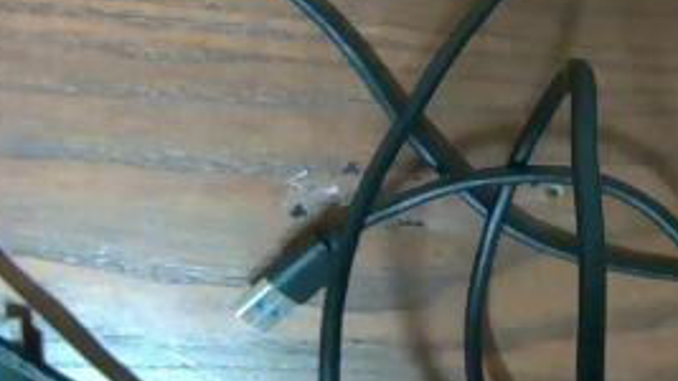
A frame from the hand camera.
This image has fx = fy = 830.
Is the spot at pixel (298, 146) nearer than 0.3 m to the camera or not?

Yes.

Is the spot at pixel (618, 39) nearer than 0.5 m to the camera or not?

Yes.

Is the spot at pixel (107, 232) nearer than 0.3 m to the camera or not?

Yes.

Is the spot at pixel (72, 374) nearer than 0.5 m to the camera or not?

Yes.

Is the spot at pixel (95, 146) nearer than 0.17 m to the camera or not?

No.

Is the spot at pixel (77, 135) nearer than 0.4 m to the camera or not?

Yes.

